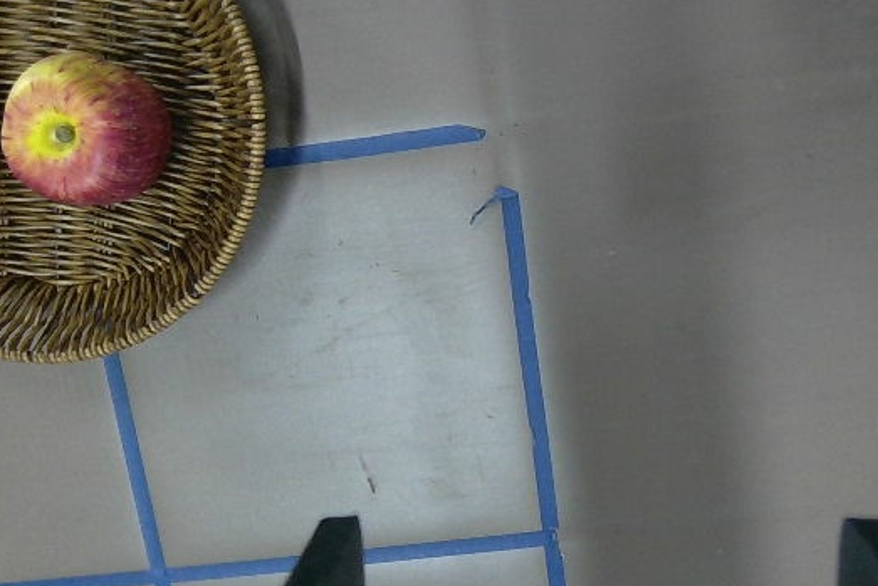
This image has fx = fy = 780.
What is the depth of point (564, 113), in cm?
41.0
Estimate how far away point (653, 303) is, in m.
0.43
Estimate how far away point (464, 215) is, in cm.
42.1
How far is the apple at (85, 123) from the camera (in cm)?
35.9
